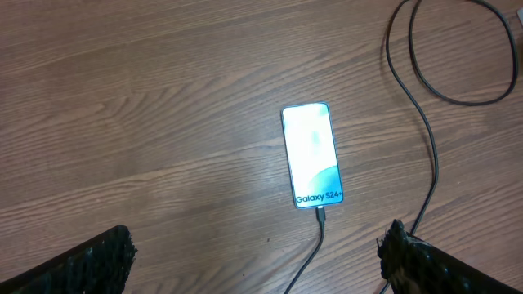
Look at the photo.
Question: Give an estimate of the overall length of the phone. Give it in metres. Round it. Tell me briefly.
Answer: Best guess, 0.16 m.

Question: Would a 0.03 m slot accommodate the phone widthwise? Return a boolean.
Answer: false

